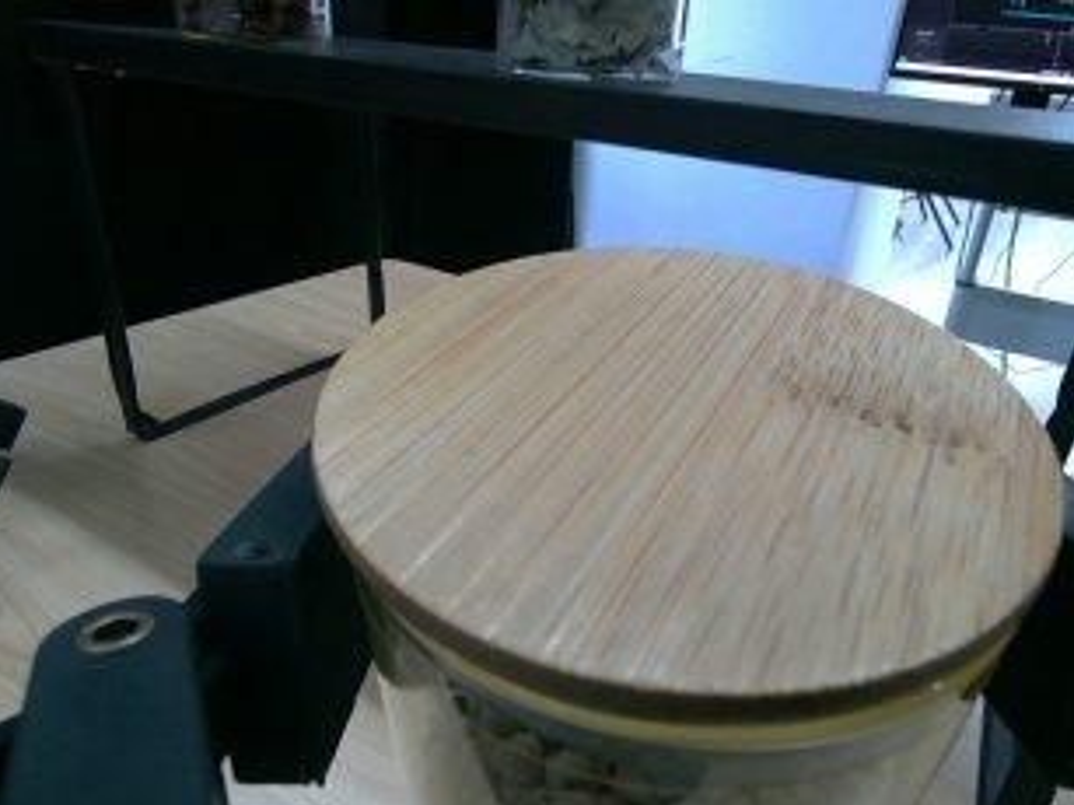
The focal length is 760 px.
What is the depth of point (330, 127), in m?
1.557
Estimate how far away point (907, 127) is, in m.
0.186
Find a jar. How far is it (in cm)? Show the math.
Pixel: (564, 36)
Opposite edges: (498, 40), (680, 40)
Apparent size = 680 - 498 = 182 px
Actual size ~ 6.0 cm
Depth = focal length * actual size / apparent size = 760 * 6.0 / 182 = 25.1 cm
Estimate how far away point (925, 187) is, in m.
0.189
